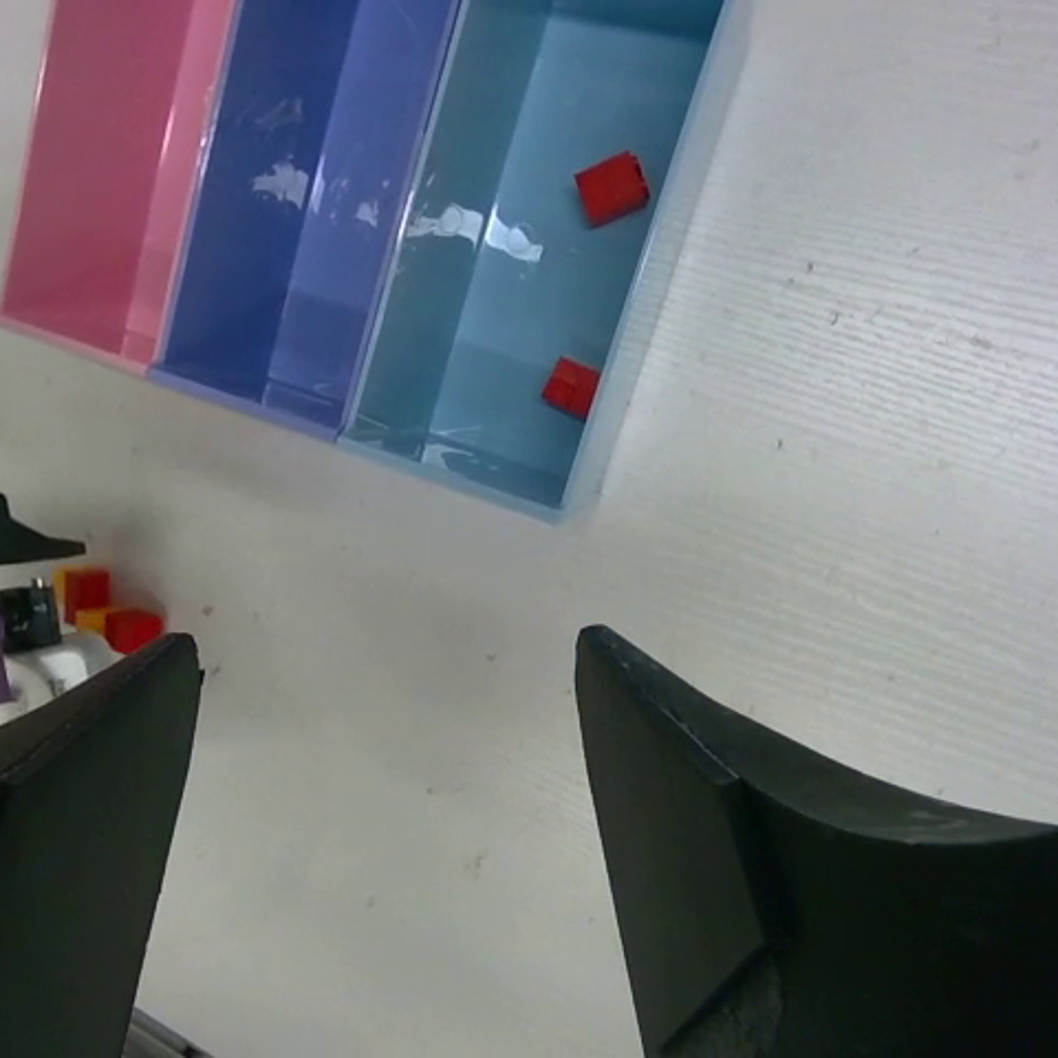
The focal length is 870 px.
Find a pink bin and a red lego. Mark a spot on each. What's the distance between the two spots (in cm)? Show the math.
Pink bin: at (131, 71), depth ≈ 33.4 cm
Red lego: at (611, 186), depth ≈ 28.7 cm
Difference across the image ≈ 18.6 cm
Depth difference = 33.4 − 28.7 = 4.7 cm
Distance = √(difference across the image² + depth difference²) = √(18.6² + 4.7²) = 19.2 cm
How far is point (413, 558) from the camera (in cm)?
34.7
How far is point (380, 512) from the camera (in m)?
0.350
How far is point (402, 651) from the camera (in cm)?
35.3
